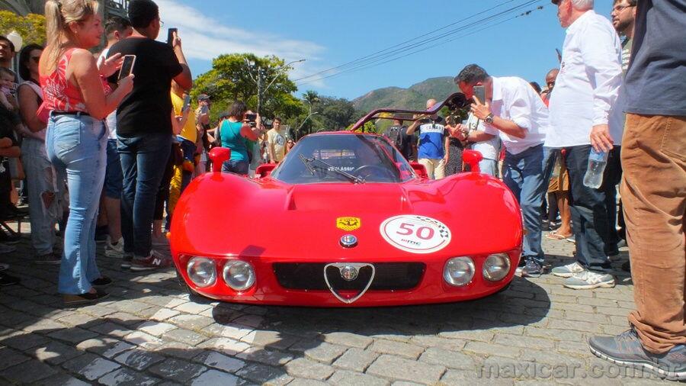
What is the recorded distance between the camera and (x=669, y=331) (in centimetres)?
180

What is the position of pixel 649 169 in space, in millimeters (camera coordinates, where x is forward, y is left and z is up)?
(1854, -1294, 98)

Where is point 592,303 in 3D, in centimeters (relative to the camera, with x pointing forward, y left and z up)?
(272, -155, -69)

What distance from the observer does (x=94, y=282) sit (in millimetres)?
2994

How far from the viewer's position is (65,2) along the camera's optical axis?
2.49 metres

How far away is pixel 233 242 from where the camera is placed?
7.05 ft

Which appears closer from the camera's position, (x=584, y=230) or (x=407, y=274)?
(x=407, y=274)

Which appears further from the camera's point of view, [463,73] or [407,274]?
[463,73]

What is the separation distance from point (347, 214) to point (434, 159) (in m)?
6.04

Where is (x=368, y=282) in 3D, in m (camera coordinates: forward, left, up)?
(2.09, -0.12, -0.43)

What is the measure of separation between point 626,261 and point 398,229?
106 inches

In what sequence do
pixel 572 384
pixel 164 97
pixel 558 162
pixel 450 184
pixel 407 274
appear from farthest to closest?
pixel 558 162 → pixel 164 97 → pixel 450 184 → pixel 407 274 → pixel 572 384

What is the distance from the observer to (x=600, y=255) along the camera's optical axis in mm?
3074

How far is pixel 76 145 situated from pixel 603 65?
331 centimetres

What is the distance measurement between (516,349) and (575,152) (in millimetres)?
1676

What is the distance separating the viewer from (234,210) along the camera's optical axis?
2.43 meters

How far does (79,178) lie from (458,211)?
2204mm

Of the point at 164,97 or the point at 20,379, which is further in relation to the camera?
the point at 164,97

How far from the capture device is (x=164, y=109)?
134 inches

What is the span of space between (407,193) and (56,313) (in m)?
2.16

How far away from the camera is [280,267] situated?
209 centimetres

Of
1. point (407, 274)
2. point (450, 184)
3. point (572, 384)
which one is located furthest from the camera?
point (450, 184)

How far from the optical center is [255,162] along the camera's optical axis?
23.0ft
